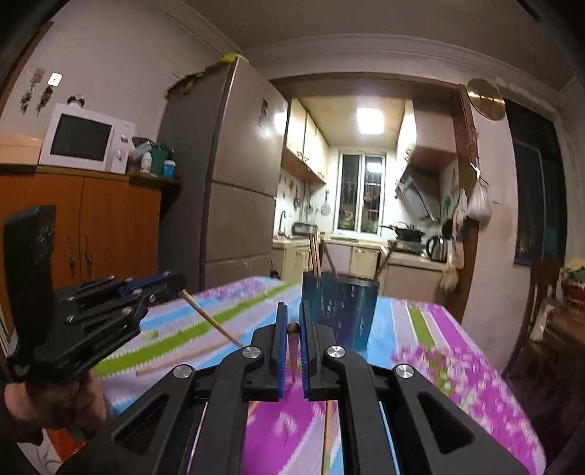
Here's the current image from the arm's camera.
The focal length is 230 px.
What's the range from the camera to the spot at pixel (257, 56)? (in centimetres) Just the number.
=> 141.2
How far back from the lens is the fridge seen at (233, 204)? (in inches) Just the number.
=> 40.1
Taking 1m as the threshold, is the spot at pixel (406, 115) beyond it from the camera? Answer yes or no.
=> yes
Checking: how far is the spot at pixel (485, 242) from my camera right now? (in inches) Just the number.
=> 39.6
